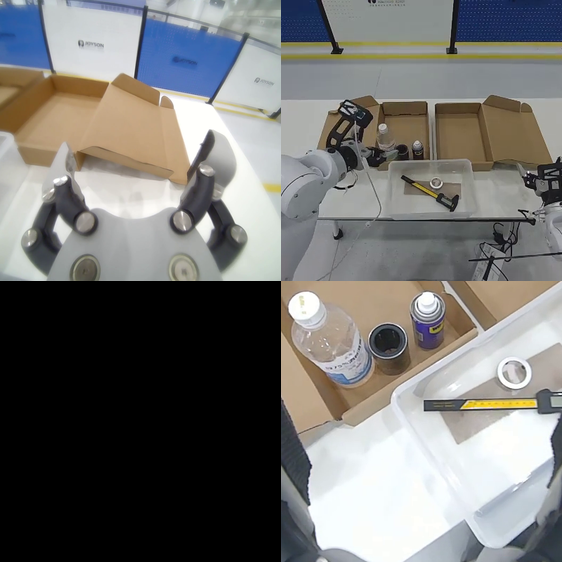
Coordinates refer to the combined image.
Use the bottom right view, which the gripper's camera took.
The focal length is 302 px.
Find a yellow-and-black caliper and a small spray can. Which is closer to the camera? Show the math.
Yellow-and-black caliper: at (491, 404), depth: about 42.3 cm
Small spray can: at (428, 327), depth: about 37.6 cm
Compare the depths: 37.6 < 42.3
Answer: small spray can
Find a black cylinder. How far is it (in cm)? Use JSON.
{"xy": [390, 346], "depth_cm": 41.0}
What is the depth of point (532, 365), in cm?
45.1
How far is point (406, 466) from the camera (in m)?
0.413
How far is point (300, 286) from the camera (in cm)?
48.2
